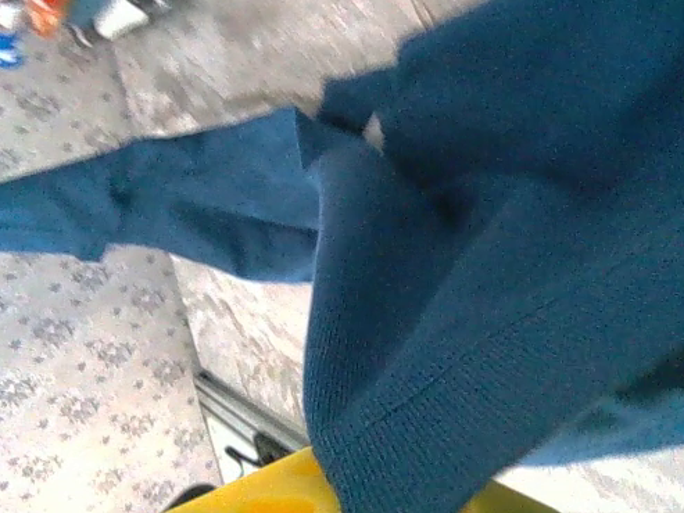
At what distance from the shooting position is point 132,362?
0.785 m

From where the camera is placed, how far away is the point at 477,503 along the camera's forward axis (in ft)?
0.226

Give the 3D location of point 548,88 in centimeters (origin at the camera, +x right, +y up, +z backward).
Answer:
(8.1, 6.6, -21.1)

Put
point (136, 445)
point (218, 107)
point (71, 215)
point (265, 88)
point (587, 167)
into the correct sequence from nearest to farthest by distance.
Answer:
point (587, 167), point (71, 215), point (265, 88), point (218, 107), point (136, 445)

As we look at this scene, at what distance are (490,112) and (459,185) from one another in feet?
0.110

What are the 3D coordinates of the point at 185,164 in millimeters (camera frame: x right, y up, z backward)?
(-105, 62, -365)

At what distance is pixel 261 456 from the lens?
2.165ft

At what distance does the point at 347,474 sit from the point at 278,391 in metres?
0.522

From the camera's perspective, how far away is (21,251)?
0.364 meters

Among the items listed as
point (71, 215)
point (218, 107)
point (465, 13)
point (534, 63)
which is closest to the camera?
point (534, 63)

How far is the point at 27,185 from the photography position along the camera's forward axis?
34.8 centimetres

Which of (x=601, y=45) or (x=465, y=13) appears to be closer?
(x=601, y=45)

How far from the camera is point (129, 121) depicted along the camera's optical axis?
759 mm

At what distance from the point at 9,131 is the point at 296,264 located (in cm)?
50.8

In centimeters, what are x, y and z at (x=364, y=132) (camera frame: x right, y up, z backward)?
(1.3, 7.3, -32.0)

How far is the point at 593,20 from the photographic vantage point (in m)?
0.196

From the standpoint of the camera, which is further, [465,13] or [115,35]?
[115,35]

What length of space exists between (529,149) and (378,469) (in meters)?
0.175

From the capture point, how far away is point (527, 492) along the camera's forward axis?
318 mm

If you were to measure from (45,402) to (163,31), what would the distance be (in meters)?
0.506

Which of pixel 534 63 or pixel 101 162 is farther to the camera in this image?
pixel 101 162

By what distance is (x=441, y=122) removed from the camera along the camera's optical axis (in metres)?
0.249

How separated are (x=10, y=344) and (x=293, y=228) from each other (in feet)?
1.706
